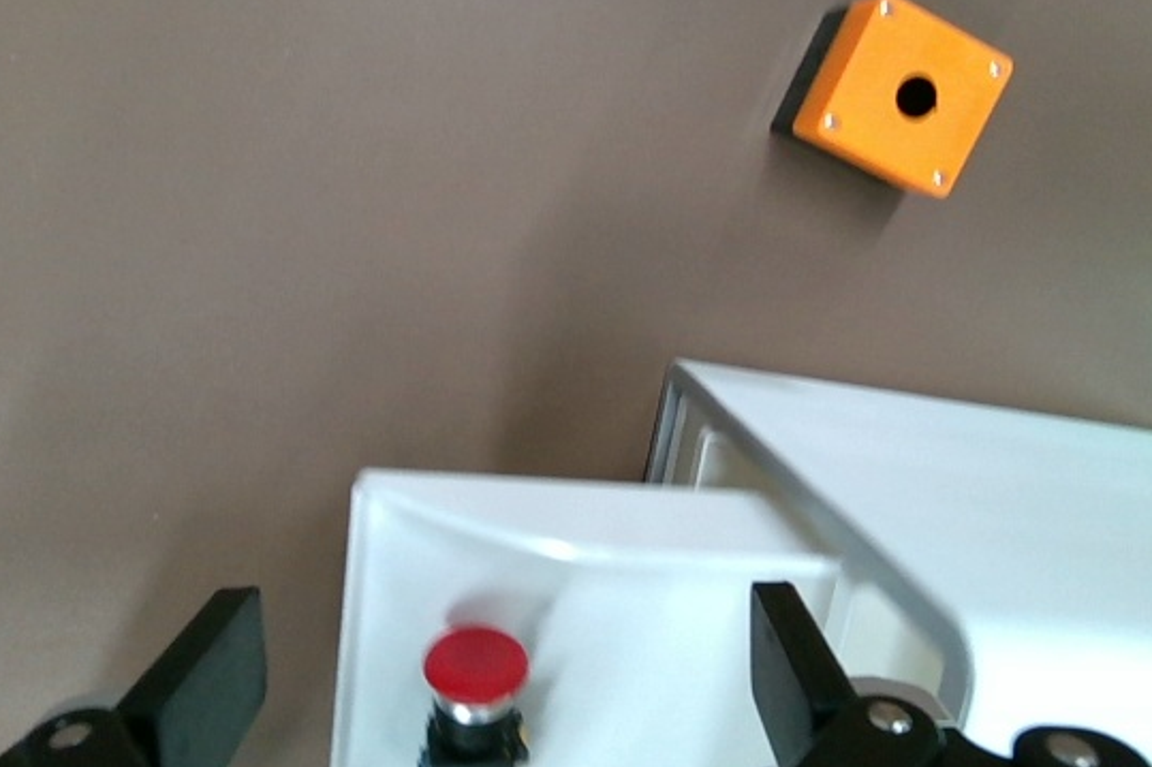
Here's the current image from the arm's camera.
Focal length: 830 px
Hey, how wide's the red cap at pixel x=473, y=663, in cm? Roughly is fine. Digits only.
4
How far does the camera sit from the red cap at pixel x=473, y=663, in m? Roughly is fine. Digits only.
0.30
